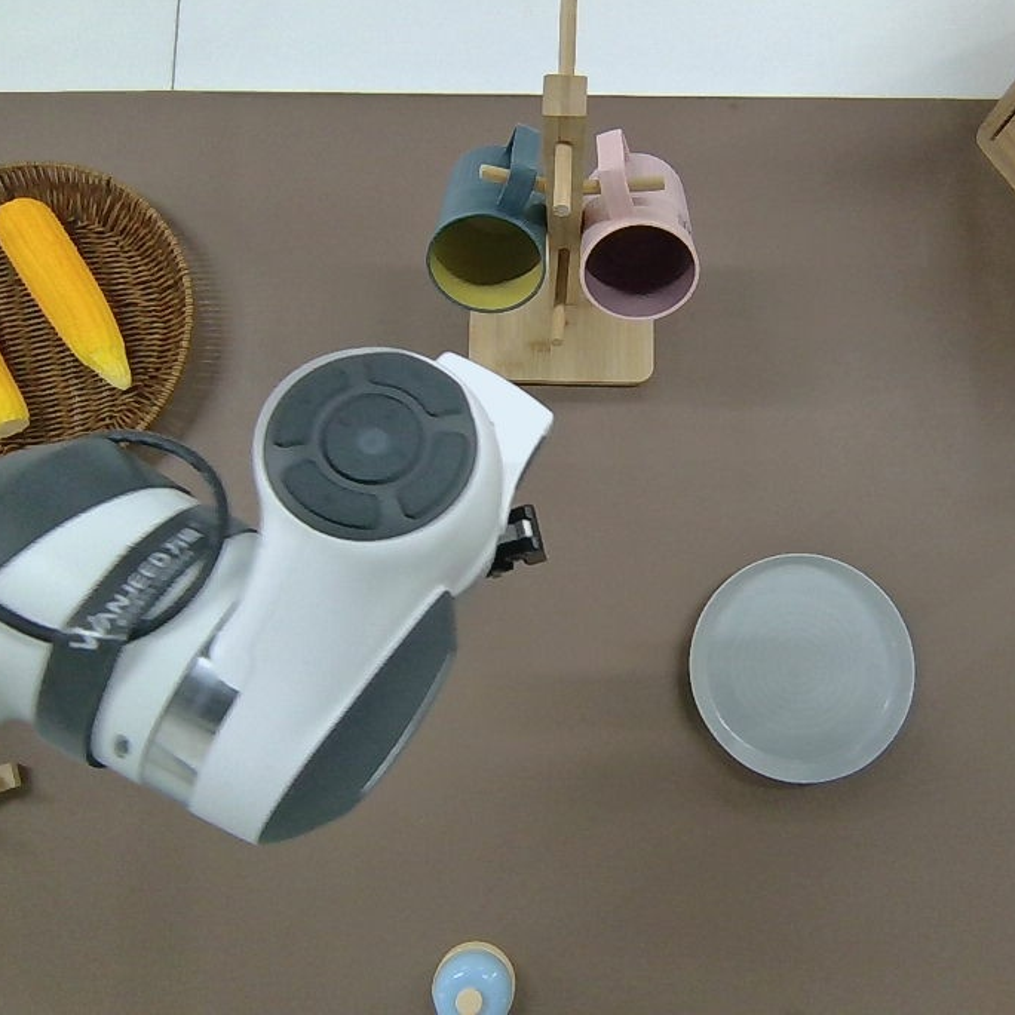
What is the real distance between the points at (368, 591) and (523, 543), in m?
0.25
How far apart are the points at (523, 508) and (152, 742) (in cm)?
26.8
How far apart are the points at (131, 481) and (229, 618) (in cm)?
6.9
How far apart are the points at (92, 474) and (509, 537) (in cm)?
25.3
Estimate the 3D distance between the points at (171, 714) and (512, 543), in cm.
27.2
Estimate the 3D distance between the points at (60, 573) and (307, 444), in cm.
9.6
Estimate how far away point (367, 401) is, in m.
0.33
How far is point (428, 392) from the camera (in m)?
0.34
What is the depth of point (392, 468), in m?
0.33
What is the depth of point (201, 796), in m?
0.34
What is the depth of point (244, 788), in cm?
33.8
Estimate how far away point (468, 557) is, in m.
0.38
